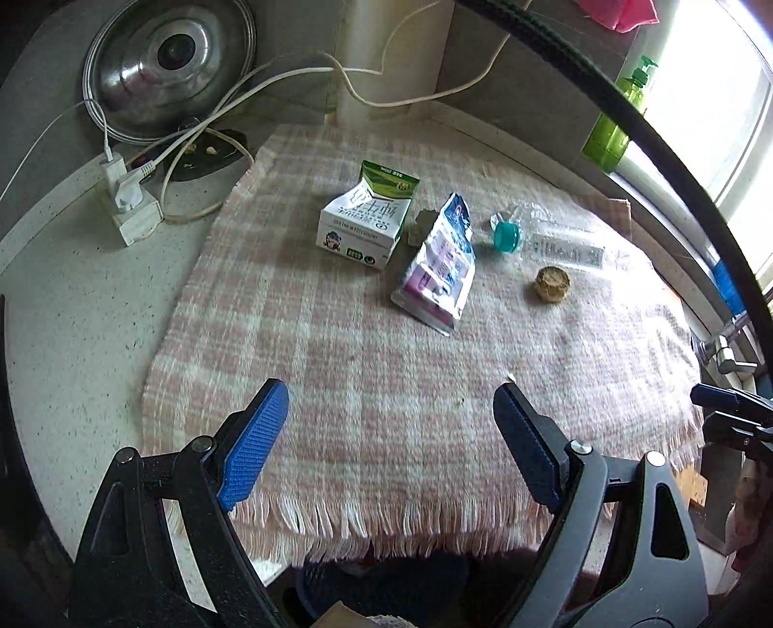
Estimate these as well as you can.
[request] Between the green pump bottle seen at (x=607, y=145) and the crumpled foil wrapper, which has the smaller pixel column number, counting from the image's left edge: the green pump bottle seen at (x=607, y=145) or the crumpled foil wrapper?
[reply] The crumpled foil wrapper
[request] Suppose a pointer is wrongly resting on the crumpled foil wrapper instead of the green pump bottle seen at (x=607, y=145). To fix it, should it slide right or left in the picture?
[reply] Right
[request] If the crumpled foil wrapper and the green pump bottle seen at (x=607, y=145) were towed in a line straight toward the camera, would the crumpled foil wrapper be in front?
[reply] Yes
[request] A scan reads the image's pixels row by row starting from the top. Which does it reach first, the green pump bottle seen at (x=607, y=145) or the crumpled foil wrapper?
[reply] The green pump bottle
